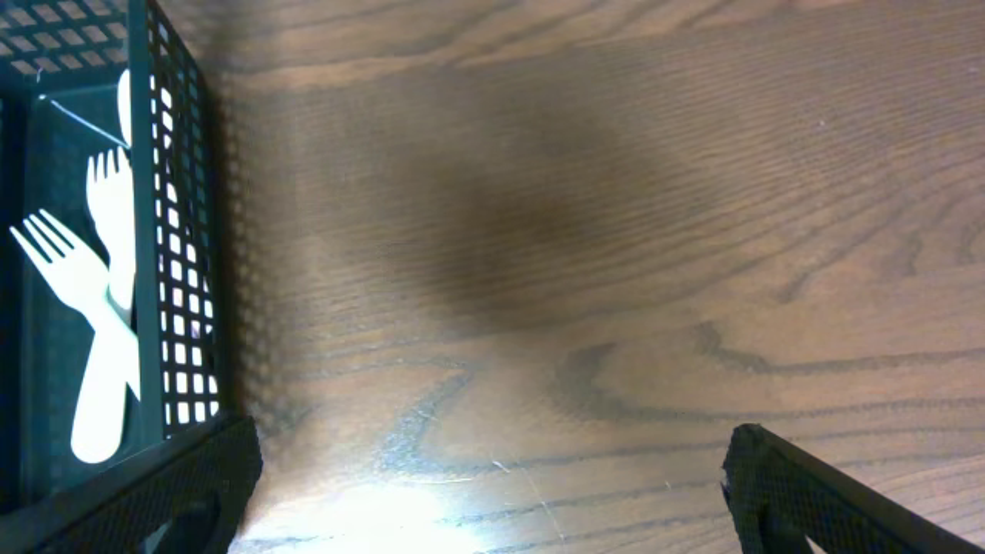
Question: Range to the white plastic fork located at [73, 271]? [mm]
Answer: 254 mm

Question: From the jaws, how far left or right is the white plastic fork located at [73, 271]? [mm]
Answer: Left: 214 mm

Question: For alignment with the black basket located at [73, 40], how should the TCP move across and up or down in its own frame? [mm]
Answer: Left: 218 mm, up: 75 mm

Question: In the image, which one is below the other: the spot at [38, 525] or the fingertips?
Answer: The spot at [38, 525]

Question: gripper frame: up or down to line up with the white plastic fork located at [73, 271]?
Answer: Down

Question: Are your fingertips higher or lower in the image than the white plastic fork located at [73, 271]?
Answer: Lower

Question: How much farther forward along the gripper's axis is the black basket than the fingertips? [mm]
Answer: 212 mm

